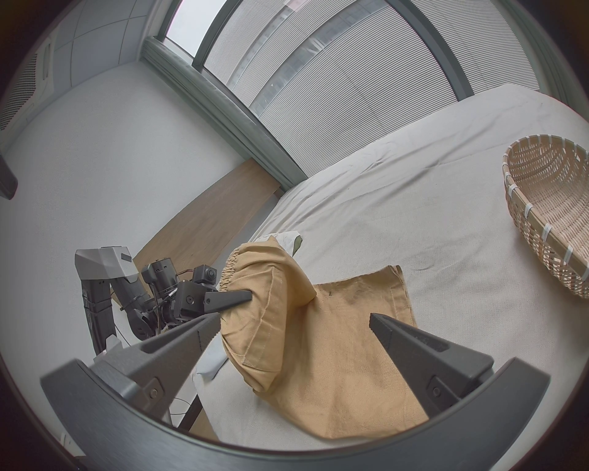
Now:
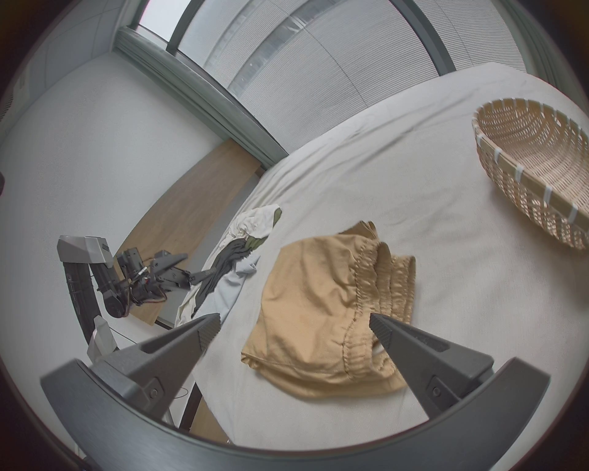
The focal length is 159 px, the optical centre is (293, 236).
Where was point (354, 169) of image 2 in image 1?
[379, 203]
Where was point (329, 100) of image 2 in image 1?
[349, 125]
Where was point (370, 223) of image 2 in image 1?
[397, 267]
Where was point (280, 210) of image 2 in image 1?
[300, 238]
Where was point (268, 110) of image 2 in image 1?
[289, 132]
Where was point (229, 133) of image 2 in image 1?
[251, 153]
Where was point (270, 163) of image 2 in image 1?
[289, 185]
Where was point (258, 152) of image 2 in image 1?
[278, 174]
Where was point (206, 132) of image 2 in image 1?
[228, 150]
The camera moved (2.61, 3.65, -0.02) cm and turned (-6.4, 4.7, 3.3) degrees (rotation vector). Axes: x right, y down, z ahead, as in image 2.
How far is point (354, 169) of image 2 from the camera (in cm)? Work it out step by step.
In image 1: (379, 203)
Lens distortion: too large to triangulate
Estimated depth ≈ 40.1 cm
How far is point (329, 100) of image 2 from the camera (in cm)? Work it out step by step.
In image 1: (349, 125)
Lens distortion: too large to triangulate
Estimated depth ≈ 88.3 cm
